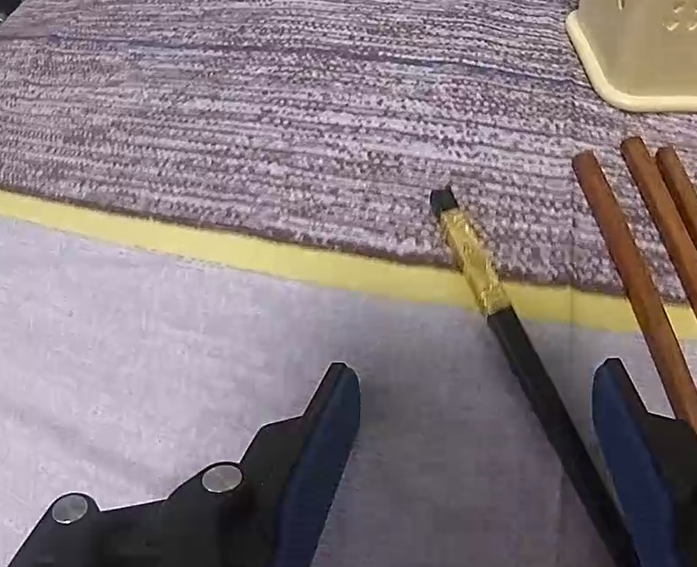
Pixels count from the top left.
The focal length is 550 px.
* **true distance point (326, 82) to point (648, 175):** 11.7 cm
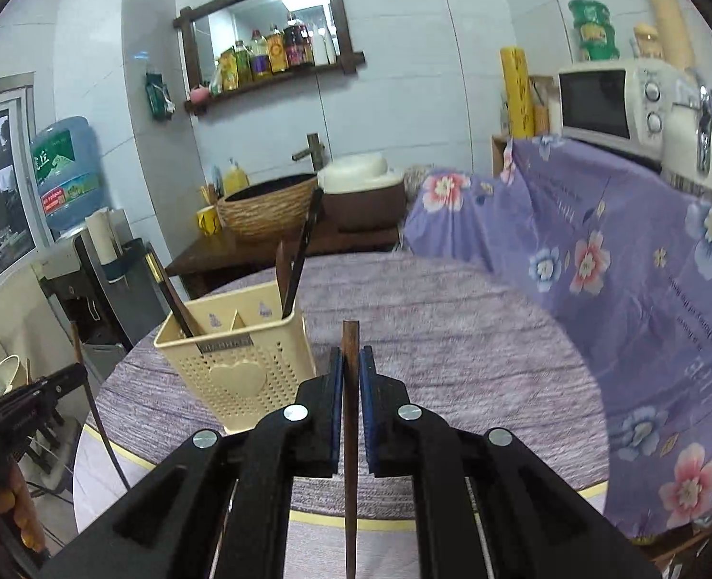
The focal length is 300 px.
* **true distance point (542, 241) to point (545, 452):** 75.2 cm
